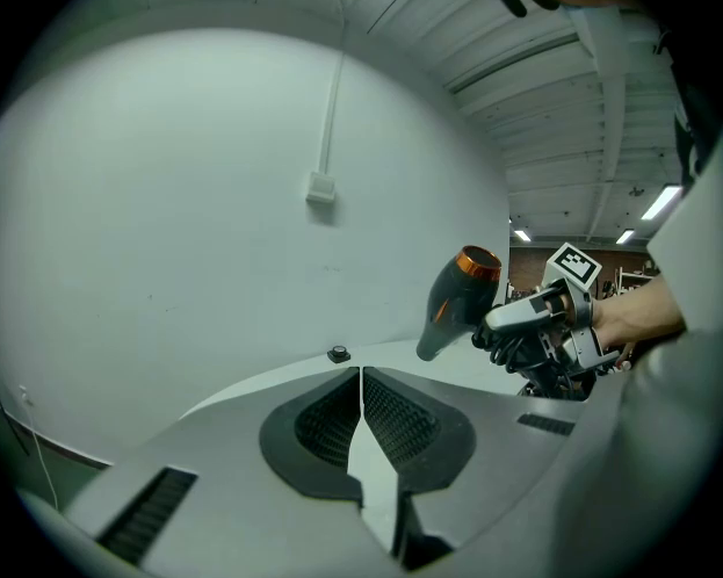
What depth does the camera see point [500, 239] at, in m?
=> Looks like 1.290 m.
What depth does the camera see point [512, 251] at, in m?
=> Looks like 3.610 m.
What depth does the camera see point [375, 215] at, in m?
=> Looks like 0.619 m.
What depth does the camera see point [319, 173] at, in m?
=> Looks like 0.459 m.
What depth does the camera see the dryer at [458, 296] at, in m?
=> Looks like 0.194 m.
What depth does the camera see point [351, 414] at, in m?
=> Looks like 0.093 m.
